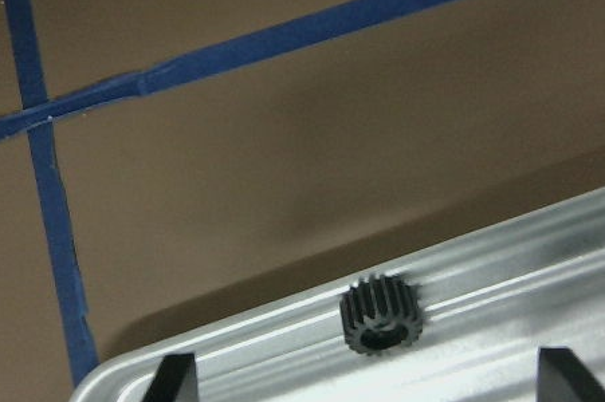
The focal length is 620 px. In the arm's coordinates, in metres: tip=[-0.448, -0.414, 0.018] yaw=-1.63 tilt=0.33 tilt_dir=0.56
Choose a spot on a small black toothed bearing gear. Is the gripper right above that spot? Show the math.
Small black toothed bearing gear: pixel (382, 315)
Spot straight below the gripper: (369, 362)
Offset right in the image ≈ 0.005 m
Offset up in the image ≈ 0.013 m
Image right, in the arm's axes = (cos(yaw), sin(yaw)) = (cos(-1.63), sin(-1.63)) = (-0.059, -0.998)
Image up, in the arm's axes = (-sin(yaw), cos(yaw)) = (0.998, -0.059)
Move = offset right × image right + offset up × image up = 0.005 × (-0.059, -0.998) + 0.013 × (0.998, -0.059) = (0.013, -0.006) m
Goal = tip + move = (-0.448, -0.414) + (0.013, -0.006) = (-0.435, -0.420) m
Distance to move = √(0.013² + (-0.006)²) = 0.014 m
Lined up (within 0.02 m)? 0.014 < 0.02, so yes
